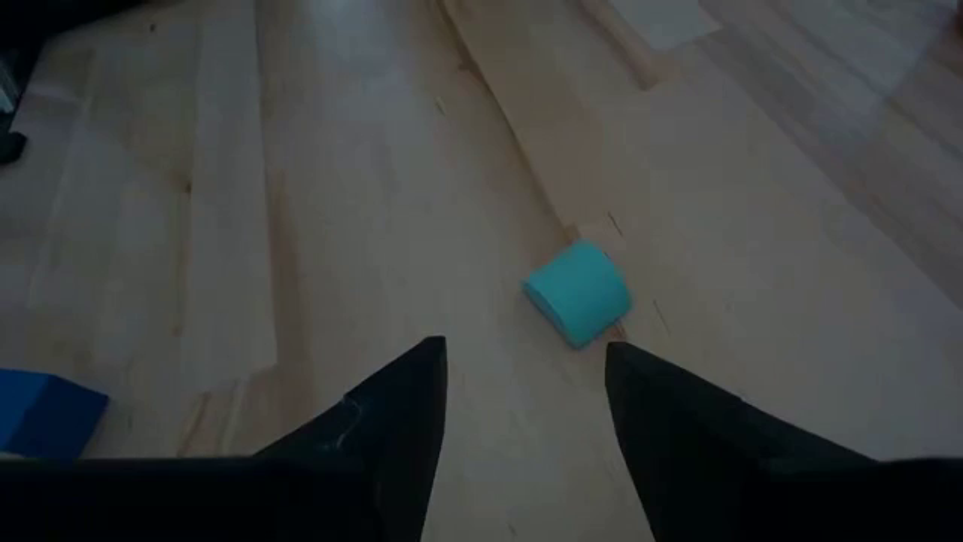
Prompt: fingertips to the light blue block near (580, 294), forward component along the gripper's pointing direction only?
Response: 3.0 inches

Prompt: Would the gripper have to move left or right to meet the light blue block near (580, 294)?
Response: right

